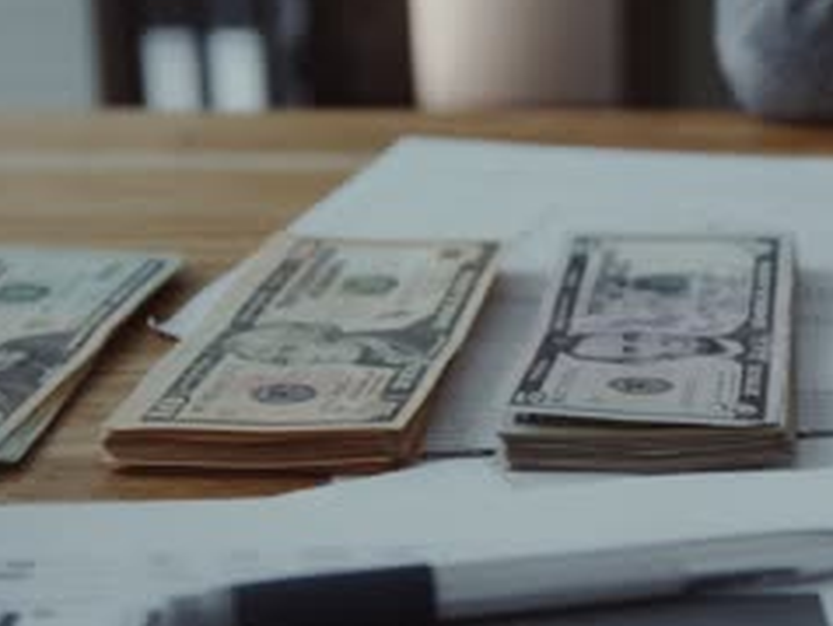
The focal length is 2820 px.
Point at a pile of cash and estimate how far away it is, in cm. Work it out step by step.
Location: (309, 358)
Edges: (110, 456), (495, 267)
Size in the image = √((495 - 110)² + (456 - 267)²) = 429 px
Real size ≈ 10.1 cm
Distance = focal length · real size / size in the image = 2820 · 10.1 / 429 = 66.4 cm
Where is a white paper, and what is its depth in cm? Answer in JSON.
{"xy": [827, 253], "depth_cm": 77.3}
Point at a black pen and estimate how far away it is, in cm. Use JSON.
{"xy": [512, 585], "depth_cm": 54.9}
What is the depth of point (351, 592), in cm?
54.6
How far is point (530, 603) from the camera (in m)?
0.55
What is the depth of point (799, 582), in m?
0.56
